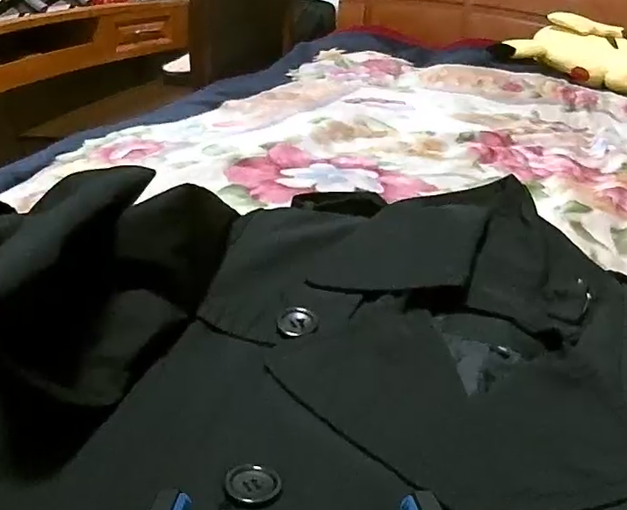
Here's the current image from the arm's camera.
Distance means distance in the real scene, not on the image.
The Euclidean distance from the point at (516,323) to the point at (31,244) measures 0.263 m.
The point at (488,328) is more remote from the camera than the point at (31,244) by 0.077 m.
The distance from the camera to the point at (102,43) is 1.361 m.
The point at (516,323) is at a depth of 0.305 m.
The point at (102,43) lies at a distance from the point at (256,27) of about 0.439 m.
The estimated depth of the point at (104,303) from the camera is 0.278 m.
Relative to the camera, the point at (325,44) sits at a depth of 1.468 m.
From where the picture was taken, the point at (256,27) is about 1.287 m away.
